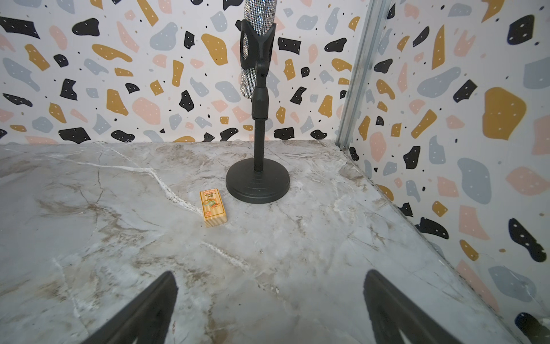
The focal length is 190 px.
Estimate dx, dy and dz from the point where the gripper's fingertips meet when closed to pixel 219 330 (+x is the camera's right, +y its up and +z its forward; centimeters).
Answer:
(-4.4, -8.2, 7.5)

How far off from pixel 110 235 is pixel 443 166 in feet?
1.588

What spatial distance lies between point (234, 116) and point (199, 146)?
112 millimetres

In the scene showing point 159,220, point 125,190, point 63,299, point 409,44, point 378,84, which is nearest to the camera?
point 63,299

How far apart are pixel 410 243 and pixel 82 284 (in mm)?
383

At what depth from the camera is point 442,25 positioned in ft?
0.988

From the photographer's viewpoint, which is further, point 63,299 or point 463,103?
point 463,103

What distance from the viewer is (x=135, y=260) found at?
0.216m

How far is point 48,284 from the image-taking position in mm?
191

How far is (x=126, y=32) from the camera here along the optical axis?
370 millimetres

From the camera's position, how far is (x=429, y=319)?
63 mm

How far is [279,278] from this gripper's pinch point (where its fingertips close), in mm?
131

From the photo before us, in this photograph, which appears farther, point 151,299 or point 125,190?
point 125,190

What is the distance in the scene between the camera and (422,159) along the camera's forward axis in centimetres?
33.3

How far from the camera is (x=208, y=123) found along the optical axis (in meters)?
0.483

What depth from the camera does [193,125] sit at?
480 millimetres

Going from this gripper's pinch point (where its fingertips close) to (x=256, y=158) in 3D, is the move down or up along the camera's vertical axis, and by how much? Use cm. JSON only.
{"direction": "up", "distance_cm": 7.0}

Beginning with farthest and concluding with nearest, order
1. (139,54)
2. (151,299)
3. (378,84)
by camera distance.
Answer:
1. (378,84)
2. (139,54)
3. (151,299)

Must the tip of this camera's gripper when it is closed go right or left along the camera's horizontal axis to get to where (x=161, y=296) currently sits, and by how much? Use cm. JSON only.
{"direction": "left", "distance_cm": 4.5}

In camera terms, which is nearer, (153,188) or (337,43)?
(153,188)

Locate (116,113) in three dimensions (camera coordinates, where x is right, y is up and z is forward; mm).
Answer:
(-353, 122, 439)

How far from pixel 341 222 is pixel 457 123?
219 millimetres

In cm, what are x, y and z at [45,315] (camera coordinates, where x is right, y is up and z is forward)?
(-20.1, -12.0, 17.0)

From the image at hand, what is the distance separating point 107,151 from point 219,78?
276mm

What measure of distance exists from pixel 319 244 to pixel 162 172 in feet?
0.971

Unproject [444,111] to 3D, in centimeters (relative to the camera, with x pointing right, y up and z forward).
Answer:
(27.1, 8.6, 30.0)

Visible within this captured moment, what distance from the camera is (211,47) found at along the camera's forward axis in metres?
0.404
